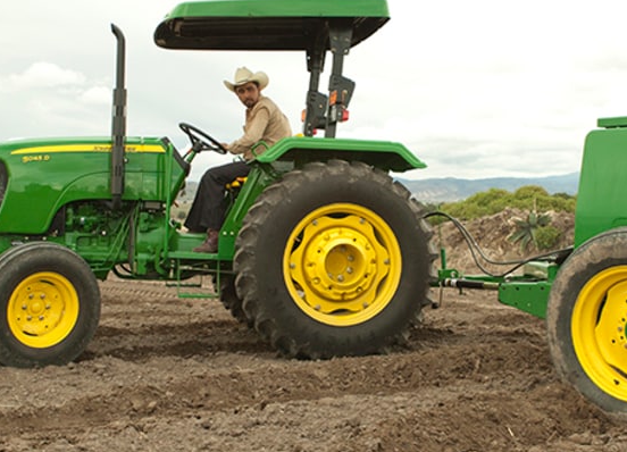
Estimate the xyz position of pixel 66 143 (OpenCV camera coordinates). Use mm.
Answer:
(-1823, -609, 6479)

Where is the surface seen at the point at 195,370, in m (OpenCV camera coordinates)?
(-0.75, 0.92, 5.71)

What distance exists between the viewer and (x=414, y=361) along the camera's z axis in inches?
217

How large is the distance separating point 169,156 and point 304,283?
148 cm

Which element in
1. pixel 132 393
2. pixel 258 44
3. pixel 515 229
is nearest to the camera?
pixel 132 393

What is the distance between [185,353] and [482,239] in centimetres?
980

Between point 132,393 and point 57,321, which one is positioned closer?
point 132,393

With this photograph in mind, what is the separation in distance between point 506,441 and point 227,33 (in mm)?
3965

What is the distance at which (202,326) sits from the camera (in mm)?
7655

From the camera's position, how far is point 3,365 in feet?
18.5

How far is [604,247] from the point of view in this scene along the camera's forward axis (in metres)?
4.42

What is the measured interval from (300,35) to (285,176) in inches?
53.0

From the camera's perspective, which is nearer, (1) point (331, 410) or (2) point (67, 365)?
(1) point (331, 410)

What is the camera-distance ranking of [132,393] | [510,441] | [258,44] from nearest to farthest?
[510,441] < [132,393] < [258,44]

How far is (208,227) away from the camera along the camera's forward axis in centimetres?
643

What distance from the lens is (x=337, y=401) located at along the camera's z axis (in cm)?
464

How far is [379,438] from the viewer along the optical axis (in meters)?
3.86

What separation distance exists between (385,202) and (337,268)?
56 centimetres

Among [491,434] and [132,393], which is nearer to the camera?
[491,434]

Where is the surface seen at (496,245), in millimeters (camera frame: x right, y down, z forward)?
(3069, 322, 14882)

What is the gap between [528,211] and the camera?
1520 centimetres

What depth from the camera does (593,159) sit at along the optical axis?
4897 mm

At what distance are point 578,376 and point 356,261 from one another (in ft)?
6.58
